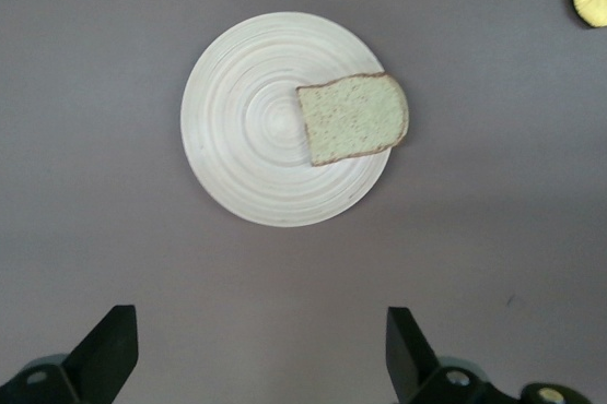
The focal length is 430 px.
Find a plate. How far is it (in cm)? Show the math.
Position in the image: (243, 126)
Edge pixels: (274, 14), (291, 226)
Size in the image = √((291 − 274)² + (226 − 14)²) = 213 px
True size ≈ 30.7 cm
Depth = focal length × true size ÷ size in the image = 430 × 30.7 ÷ 213 = 62.0 cm
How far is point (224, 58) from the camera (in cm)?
60.0
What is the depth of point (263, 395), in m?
0.70
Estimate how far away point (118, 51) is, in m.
0.64
